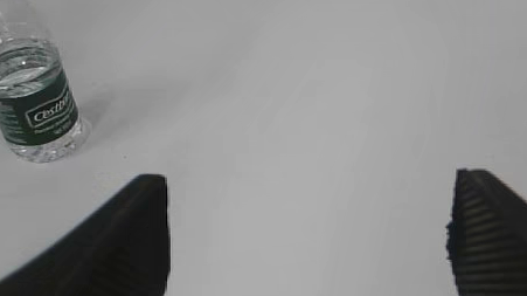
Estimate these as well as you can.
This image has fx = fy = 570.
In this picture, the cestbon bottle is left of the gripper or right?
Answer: left
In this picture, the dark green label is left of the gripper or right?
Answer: left
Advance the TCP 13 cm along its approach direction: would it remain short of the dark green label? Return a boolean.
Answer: True
